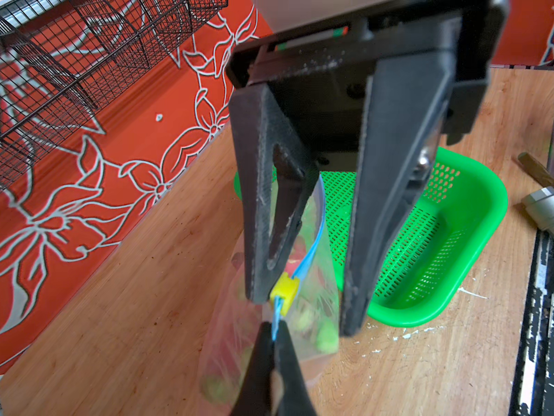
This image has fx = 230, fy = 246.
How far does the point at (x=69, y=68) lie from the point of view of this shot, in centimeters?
39.2 centimeters.

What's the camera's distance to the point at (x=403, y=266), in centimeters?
38.7 centimeters.

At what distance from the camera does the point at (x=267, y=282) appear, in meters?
0.105 meters.

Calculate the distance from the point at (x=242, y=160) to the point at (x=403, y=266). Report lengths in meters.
0.378 meters.

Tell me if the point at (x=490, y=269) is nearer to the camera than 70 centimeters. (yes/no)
Yes.

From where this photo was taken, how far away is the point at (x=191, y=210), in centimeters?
55.7 centimeters.

